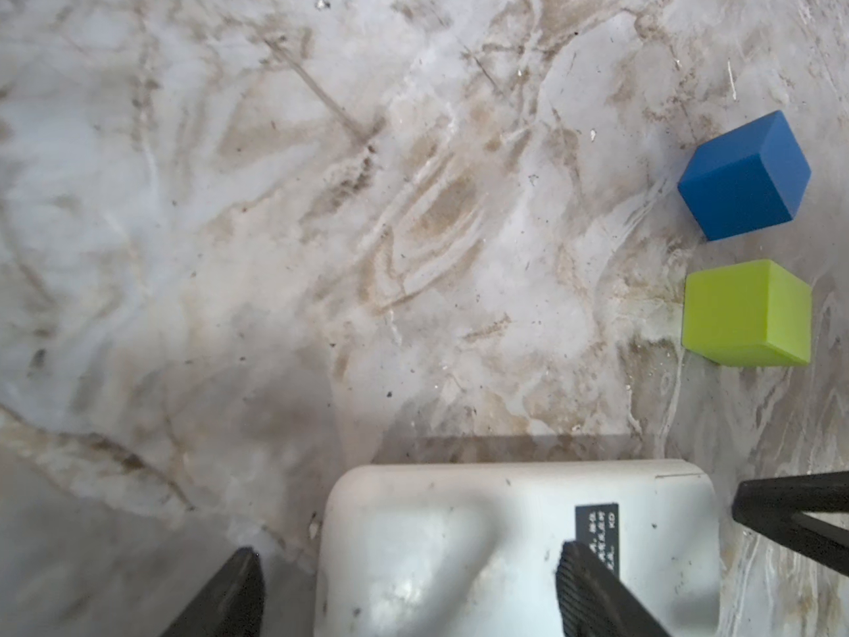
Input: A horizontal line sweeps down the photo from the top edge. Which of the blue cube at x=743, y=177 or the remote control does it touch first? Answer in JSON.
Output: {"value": "the blue cube"}
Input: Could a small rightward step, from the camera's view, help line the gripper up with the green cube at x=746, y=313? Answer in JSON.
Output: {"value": "yes"}
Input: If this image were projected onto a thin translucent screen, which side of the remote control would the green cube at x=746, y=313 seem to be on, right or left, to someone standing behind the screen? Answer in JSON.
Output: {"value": "left"}
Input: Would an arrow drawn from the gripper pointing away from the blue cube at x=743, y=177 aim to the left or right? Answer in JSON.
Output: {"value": "left"}
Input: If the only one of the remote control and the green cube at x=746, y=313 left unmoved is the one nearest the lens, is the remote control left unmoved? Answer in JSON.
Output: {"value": "yes"}
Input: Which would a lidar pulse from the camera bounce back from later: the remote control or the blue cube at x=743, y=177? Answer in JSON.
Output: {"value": "the blue cube"}
